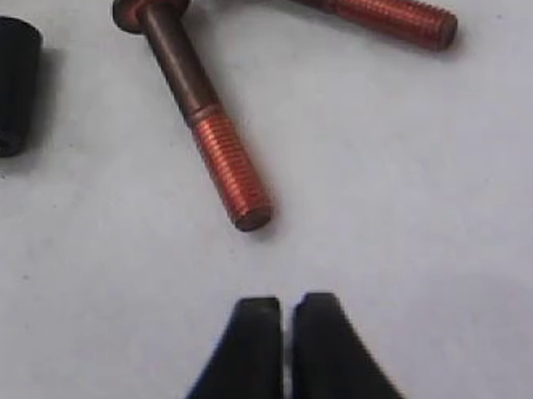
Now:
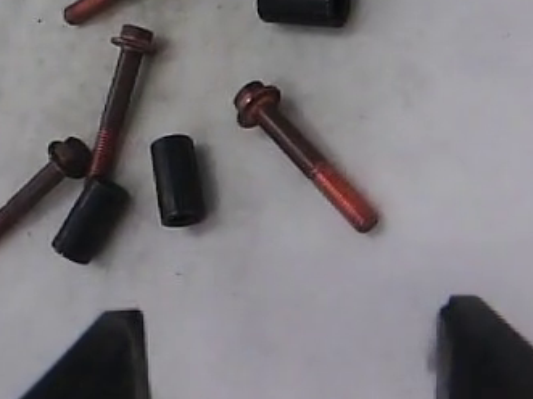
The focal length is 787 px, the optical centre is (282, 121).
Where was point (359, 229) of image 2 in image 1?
[239, 223]
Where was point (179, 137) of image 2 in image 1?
[21, 25]
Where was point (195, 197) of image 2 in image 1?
[17, 116]
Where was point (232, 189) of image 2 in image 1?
[76, 119]
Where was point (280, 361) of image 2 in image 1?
[57, 397]
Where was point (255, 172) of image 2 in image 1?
[115, 104]
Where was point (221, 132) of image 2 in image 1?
[87, 37]
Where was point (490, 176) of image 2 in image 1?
[461, 191]
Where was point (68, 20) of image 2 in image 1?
out of view
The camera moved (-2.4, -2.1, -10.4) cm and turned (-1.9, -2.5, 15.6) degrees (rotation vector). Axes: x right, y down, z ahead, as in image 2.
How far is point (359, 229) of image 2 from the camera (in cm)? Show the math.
In image 1: (239, 223)
Lens distortion: small
With the camera's turn undone = (239, 223) rotated by (1.9, 2.5, -15.6) degrees = (298, 200)
Shift in x = 298 - 359 = -61 px
Pixels from centre = 298 - 282 = 16 px
Depth = (focal length * move right - pixels from centre * move ahead) / shift = (787 * (-2.4) - 16 * (-10.4)) / (-61) = (-1888.8 - (-166.4)) / (-61) = -1722.4 / (-61) = 28.2 cm
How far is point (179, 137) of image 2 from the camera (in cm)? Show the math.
In image 1: (21, 25)
Lens distortion: small
With the camera's turn undone = (21, 25) rotated by (1.9, 2.5, -15.6) degrees = (38, 69)
Shift in x = 38 - 179 = -141 px
Pixels from centre = 38 - 282 = -244 px
Depth = (focal length * move right - pixels from centre * move ahead) / shift = (787 * (-2.4) - (-244) * (-10.4)) / (-141) = (-1888.8 - 2537.6) / (-141) = -4426.4 / (-141) = 31.4 cm
